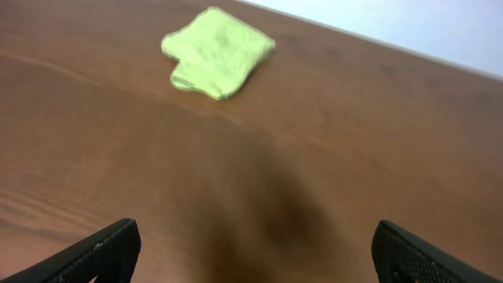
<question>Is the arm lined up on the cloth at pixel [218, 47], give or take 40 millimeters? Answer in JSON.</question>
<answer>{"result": false}</answer>
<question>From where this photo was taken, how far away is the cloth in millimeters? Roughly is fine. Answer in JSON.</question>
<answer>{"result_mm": 390}</answer>
